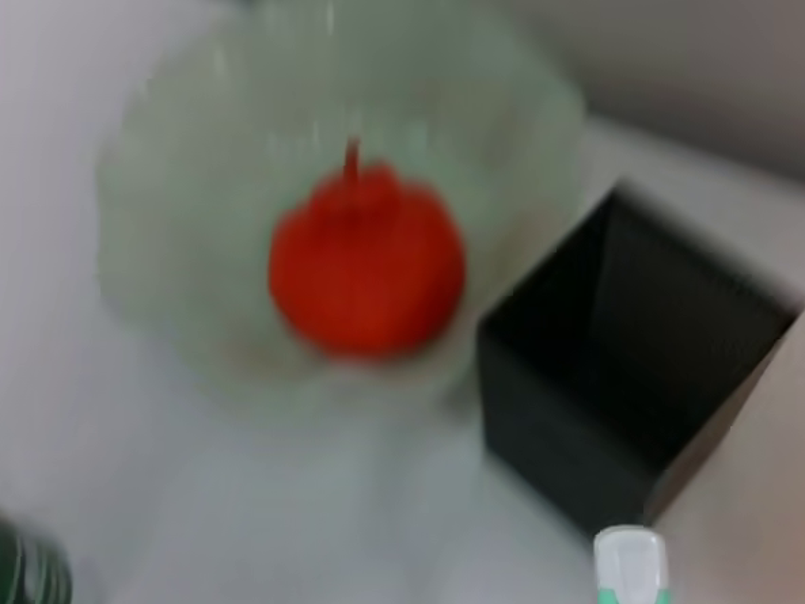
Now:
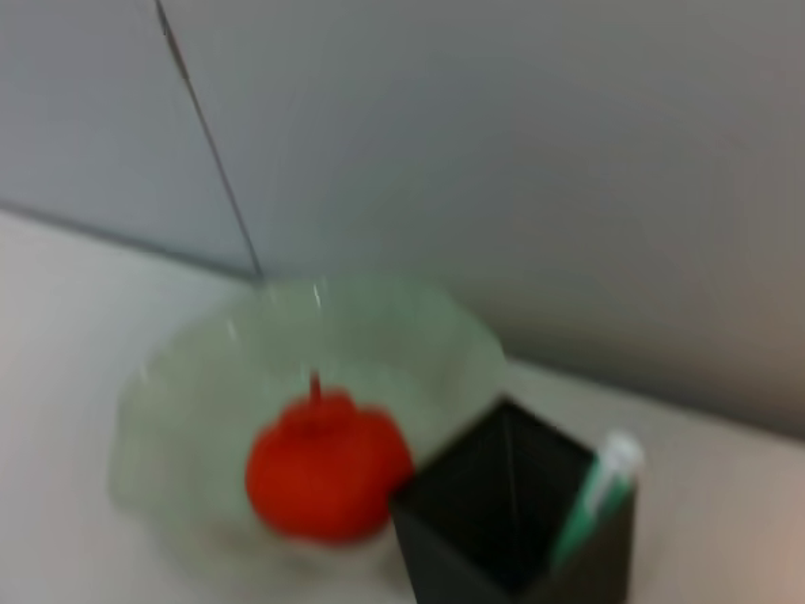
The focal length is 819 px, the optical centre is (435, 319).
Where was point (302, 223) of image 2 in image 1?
out of view
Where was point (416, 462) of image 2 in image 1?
[471, 260]
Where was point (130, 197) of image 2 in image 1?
out of view
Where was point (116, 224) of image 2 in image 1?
out of view
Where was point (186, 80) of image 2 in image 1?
out of view
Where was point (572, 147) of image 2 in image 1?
out of view
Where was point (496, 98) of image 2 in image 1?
out of view
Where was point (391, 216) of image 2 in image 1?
out of view
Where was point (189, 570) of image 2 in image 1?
[206, 386]
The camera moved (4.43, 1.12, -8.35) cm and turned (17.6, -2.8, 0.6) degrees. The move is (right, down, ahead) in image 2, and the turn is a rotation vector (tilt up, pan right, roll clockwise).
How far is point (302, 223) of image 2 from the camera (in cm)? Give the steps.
Same point in image 1: out of view, so can't triangulate
Estimated depth ≈ 55.7 cm
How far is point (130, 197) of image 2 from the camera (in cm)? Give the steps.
Same point in image 1: out of view, so can't triangulate
Estimated depth ≈ 63.7 cm
